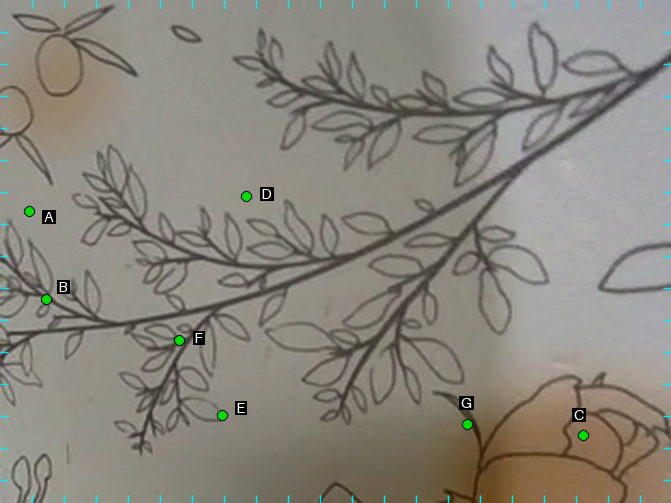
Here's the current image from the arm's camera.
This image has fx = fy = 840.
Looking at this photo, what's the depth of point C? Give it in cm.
7.6

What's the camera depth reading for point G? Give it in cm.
8.0

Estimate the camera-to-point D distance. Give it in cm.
8.5

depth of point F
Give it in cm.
9.2

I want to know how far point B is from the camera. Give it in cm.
9.9

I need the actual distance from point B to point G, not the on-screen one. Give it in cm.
5.2

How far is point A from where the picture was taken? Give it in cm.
9.7

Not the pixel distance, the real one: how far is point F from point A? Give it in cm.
2.5

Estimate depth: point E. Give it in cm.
9.1

